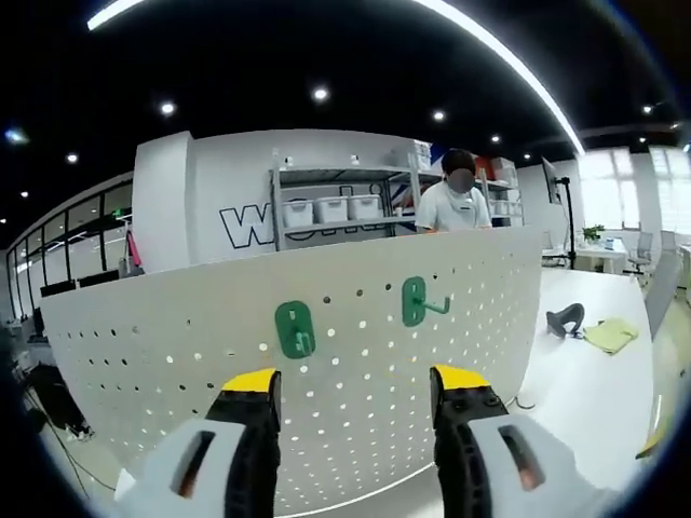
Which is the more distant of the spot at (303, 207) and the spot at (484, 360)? spot at (303, 207)
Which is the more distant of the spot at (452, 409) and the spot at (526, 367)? spot at (526, 367)
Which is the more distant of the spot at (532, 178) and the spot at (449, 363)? spot at (532, 178)
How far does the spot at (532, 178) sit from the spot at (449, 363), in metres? 5.56
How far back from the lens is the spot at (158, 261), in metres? 1.69
